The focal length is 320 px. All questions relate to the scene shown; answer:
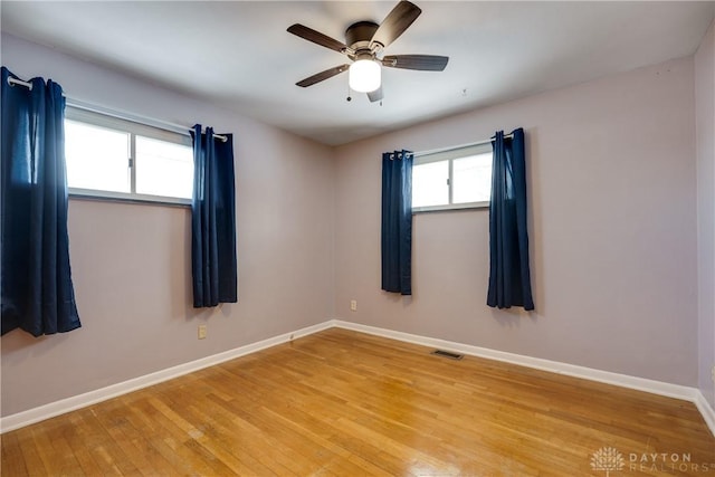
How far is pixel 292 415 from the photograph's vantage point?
2.17m

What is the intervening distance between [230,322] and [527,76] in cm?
347

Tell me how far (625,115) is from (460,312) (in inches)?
86.2

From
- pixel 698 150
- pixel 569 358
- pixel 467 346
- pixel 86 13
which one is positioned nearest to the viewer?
pixel 86 13

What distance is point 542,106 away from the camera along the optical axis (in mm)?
2912

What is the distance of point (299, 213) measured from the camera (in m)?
4.01

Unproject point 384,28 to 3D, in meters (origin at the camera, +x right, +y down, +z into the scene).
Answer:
(0.15, -1.12, 1.73)

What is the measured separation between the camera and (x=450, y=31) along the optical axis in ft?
6.82

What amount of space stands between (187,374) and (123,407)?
1.93 ft

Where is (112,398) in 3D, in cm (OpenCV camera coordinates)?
(-182, 118, 240)

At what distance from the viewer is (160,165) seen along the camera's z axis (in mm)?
2771

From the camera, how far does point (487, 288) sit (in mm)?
3197

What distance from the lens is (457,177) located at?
346 cm

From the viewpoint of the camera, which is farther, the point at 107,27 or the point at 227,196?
the point at 227,196

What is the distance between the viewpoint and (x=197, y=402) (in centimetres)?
234

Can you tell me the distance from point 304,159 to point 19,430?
10.9ft

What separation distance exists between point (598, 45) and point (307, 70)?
2058 mm

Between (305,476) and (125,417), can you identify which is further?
(125,417)

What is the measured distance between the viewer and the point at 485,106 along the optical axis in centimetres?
320

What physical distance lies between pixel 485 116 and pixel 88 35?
321 centimetres

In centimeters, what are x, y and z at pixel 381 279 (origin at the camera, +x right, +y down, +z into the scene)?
(29, 50, 395)

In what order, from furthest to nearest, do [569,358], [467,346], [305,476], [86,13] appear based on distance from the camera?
[467,346]
[569,358]
[86,13]
[305,476]
